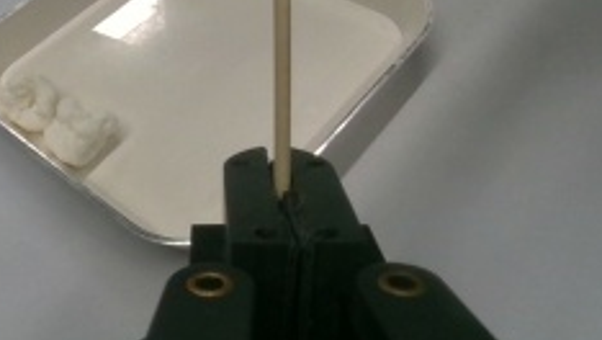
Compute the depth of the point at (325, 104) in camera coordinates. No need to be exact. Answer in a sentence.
The range from the camera to the point at (325, 104) is 21 centimetres.
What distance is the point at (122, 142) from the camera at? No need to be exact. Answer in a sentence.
From the lens, the point at (122, 142) is about 20 centimetres away.
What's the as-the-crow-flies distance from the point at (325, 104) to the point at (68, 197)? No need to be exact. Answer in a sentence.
The direct distance between the point at (325, 104) and the point at (68, 197) works out to 10 centimetres.
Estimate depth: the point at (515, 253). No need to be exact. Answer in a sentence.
The range from the camera to the point at (515, 253) is 18 centimetres.
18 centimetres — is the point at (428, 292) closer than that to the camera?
yes
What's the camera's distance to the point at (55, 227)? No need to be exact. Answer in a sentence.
The estimated depth of the point at (55, 227) from the camera is 18 centimetres.
